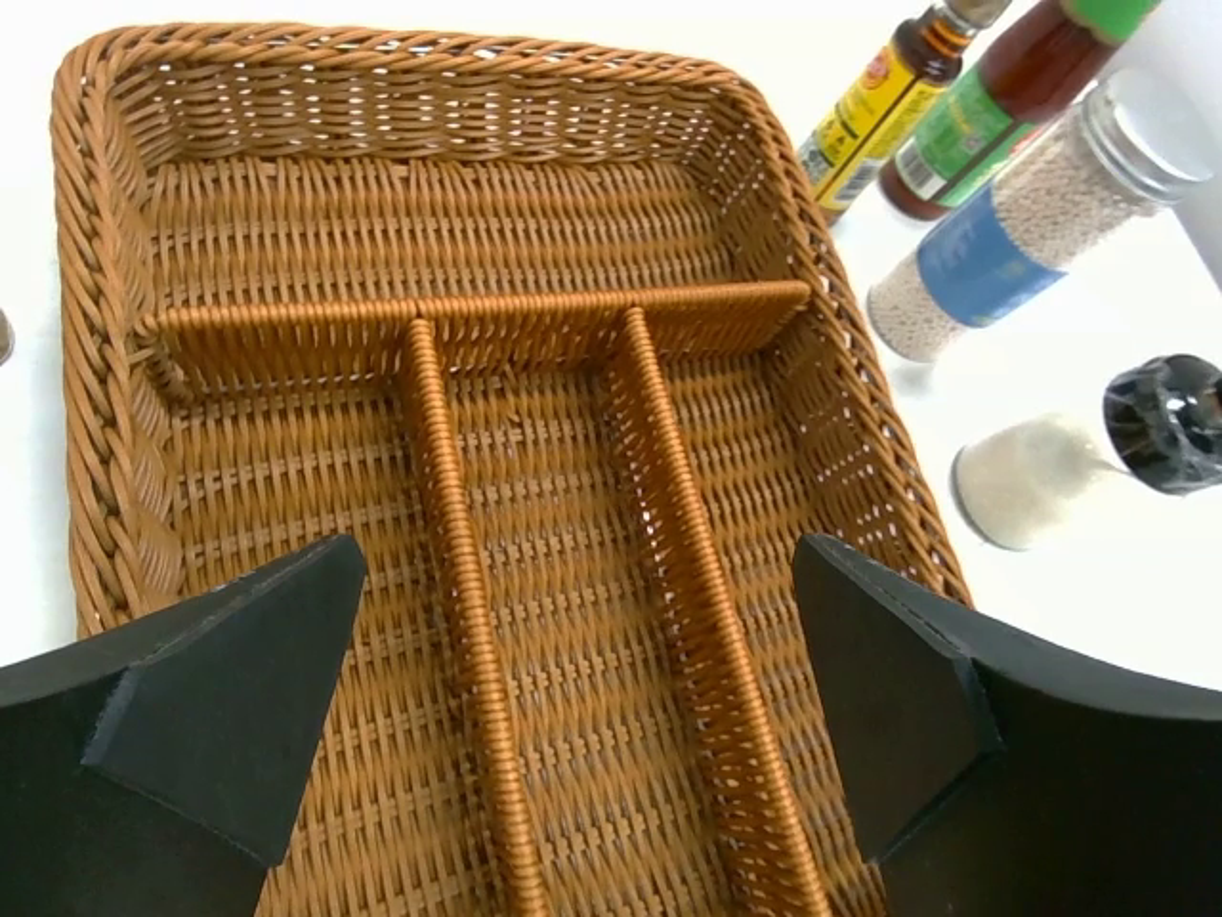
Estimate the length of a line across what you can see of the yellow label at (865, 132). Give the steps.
True span ≈ 3.5 cm
Edge pixels: (835, 108), (890, 153)
Span in the image = √((890 − 835)² + (153 − 108)²) = 71 px
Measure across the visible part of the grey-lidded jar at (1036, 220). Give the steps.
True span ≈ 5.1 cm
Edge pixels: (1001, 172), (1069, 265)
Span in the image = √((1069 − 1001)² + (265 − 172)²) = 115 px
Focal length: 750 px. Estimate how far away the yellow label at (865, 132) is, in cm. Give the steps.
Depth = focal length × true span ÷ span in the image = 750 × 3.5 ÷ 71 = 37.0 cm
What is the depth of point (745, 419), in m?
0.353
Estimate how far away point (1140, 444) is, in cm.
30.3
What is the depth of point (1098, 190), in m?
0.295
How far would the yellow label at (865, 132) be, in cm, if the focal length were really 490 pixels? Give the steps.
Depth = focal length × true span ÷ span in the image = 490 × 3.5 ÷ 71 = 24.2 cm
